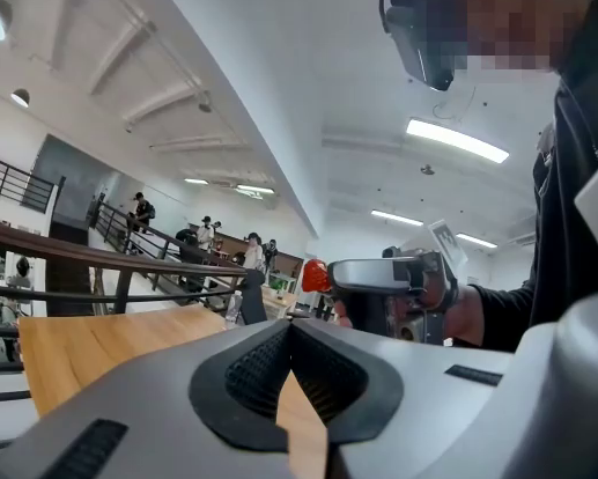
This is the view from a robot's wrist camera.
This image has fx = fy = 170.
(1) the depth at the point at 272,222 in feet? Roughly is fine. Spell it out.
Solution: Fourteen feet
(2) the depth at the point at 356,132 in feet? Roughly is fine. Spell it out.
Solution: Seven feet
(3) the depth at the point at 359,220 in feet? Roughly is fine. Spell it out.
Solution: Thirteen feet
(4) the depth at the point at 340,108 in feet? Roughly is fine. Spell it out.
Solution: Six feet
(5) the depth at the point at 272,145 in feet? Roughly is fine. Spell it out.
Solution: Four feet
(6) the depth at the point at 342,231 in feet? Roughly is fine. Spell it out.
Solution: Fourteen feet
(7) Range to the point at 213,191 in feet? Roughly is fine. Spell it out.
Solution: Sixteen feet
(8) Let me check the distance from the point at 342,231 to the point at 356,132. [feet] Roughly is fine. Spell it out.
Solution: Eight feet
